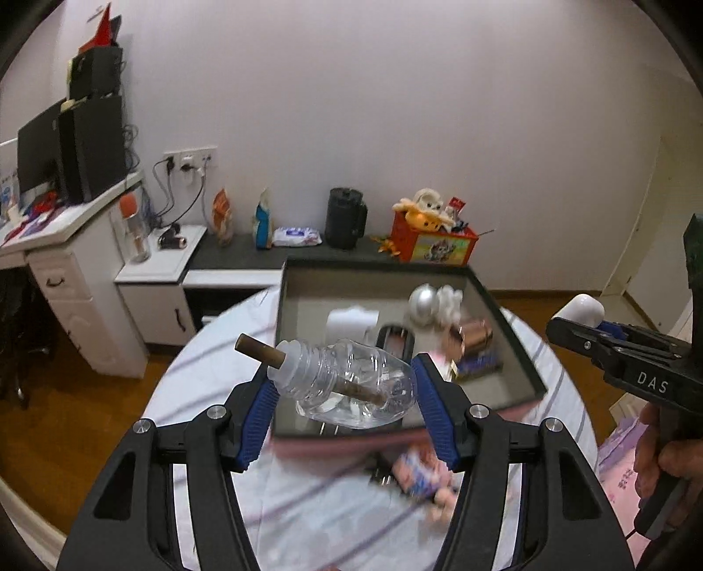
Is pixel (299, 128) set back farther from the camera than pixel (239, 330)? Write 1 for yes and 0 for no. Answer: 1
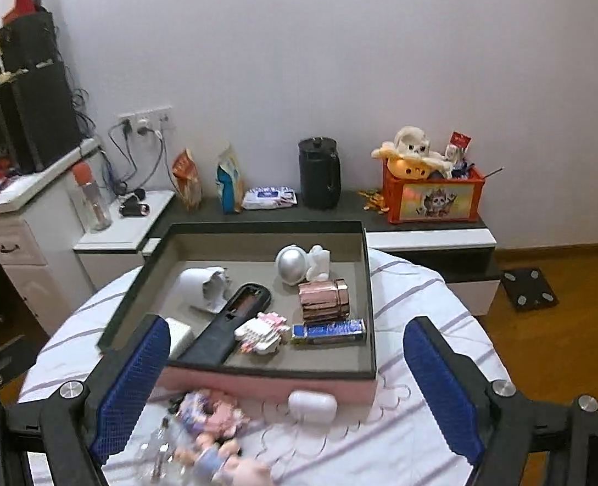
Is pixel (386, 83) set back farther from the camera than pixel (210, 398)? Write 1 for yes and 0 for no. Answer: 1
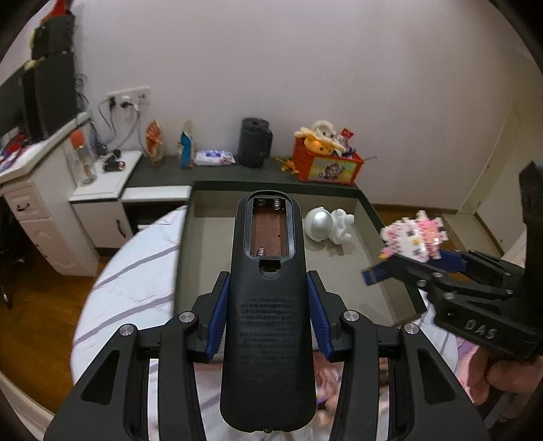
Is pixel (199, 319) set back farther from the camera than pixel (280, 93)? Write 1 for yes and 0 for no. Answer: 0
